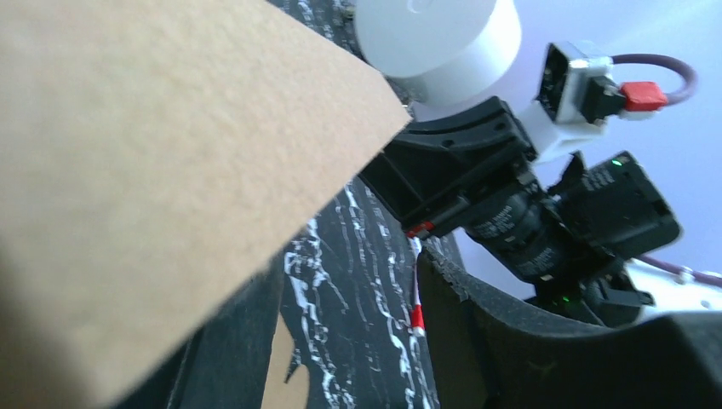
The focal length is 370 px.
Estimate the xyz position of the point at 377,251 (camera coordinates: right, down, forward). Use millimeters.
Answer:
(29, 54, 456)

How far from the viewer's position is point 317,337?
30.8cm

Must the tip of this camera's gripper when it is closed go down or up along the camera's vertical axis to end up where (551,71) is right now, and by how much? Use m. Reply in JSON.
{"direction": "up", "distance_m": 0.103}

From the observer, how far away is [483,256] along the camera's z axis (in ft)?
2.515

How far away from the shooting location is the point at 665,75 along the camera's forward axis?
0.629 m

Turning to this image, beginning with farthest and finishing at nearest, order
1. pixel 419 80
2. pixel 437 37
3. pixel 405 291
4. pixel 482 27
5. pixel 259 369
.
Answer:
pixel 419 80, pixel 437 37, pixel 482 27, pixel 405 291, pixel 259 369

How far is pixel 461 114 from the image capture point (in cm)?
26.0

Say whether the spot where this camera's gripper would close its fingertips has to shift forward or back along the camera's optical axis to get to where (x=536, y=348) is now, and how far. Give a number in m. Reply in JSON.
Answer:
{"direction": "back", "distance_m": 0.096}

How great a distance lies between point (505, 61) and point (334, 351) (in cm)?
54.2

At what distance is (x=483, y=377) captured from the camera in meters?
0.075

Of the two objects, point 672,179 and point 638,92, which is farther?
point 672,179

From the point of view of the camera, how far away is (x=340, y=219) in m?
0.406

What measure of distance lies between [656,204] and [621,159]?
36 millimetres

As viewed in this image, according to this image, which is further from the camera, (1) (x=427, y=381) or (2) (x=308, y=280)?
(1) (x=427, y=381)

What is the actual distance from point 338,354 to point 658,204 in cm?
26.5

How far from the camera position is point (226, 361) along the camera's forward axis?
86mm

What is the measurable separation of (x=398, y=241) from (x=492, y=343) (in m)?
0.449

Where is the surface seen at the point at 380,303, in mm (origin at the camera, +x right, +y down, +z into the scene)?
(29, 108, 418)

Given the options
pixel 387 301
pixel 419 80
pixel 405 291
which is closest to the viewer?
pixel 387 301

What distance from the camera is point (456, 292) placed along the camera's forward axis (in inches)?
3.71

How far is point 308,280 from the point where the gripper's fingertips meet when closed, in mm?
185

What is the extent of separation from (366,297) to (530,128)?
0.241m

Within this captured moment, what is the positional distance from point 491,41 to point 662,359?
1.966 feet

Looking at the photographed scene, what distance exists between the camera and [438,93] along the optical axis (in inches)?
25.43

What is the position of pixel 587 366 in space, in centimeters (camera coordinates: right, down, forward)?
(3.0, 2.0, 4.7)

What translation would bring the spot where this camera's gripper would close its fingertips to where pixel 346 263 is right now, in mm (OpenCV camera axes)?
(-5, 41, 238)

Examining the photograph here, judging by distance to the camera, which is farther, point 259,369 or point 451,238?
point 451,238
